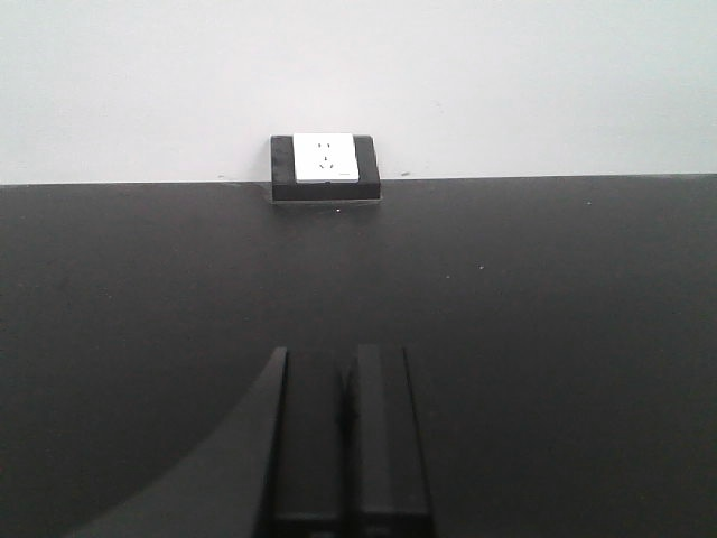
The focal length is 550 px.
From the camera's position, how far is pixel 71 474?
1.031ft

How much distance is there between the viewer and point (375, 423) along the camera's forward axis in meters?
0.094

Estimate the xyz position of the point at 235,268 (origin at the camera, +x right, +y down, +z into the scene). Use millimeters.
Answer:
(-109, 24, 553)

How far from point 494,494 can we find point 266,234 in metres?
0.393

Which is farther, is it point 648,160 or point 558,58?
point 648,160

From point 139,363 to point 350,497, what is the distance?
36.4 centimetres

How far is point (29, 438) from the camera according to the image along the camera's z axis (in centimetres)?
33.8

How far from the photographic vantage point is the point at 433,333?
0.455 meters

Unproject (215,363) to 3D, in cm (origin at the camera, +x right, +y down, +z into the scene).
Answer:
(-9.6, 8.8, 41.0)

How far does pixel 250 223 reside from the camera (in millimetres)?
661

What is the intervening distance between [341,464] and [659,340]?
1.479 ft

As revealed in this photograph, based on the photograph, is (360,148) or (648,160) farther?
(648,160)

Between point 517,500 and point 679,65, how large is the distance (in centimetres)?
75.7

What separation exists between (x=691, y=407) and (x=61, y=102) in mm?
757

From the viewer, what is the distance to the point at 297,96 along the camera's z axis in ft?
2.515

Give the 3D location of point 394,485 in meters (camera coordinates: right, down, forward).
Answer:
(0.007, 0.035, 0.081)

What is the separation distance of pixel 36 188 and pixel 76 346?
1.356 feet

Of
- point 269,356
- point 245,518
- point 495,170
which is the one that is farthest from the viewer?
point 495,170

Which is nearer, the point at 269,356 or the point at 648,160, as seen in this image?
the point at 269,356

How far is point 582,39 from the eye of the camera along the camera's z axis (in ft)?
2.553

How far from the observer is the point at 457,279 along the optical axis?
1.778 ft

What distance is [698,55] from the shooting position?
0.811m

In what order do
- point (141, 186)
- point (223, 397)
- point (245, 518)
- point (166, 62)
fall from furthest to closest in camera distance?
point (141, 186), point (166, 62), point (223, 397), point (245, 518)
